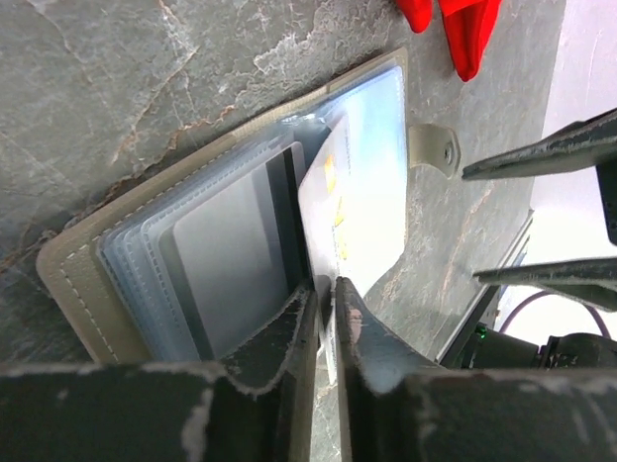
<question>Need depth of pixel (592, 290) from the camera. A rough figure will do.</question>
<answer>17cm</answer>
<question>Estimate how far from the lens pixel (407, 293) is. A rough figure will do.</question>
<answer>27cm</answer>
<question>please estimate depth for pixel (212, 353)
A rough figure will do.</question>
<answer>12cm</answer>
